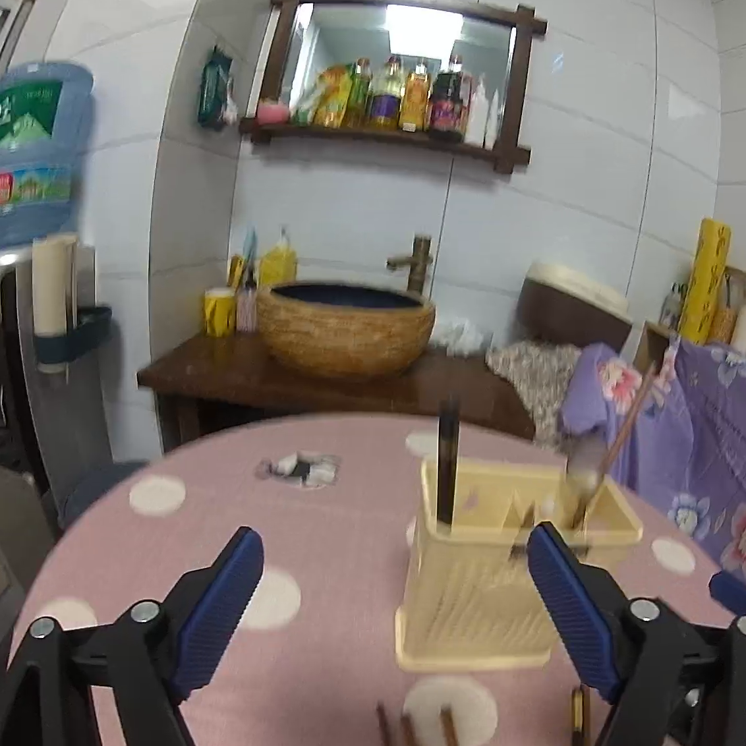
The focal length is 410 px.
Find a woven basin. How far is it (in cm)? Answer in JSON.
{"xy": [319, 327], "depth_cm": 68.6}
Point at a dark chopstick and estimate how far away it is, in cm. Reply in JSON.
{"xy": [407, 720], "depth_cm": 22.9}
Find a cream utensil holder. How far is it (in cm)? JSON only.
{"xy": [473, 610], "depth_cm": 23.9}
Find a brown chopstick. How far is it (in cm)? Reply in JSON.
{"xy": [447, 714], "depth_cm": 23.5}
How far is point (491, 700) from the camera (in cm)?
24.9
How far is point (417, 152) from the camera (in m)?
0.900
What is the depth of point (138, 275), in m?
0.665
